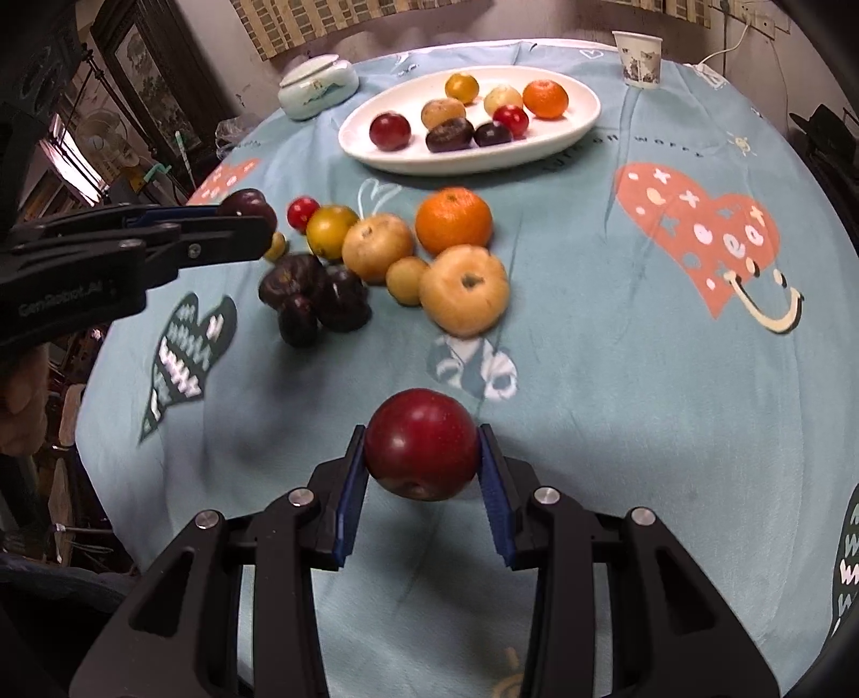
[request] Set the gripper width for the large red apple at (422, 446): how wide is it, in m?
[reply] 0.038 m
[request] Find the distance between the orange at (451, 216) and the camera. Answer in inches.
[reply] 6.7 in
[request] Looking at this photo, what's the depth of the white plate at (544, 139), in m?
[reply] 0.177 m
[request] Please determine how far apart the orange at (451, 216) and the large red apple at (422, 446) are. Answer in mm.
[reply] 127 mm
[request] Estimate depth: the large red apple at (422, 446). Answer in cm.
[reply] 9.5 cm
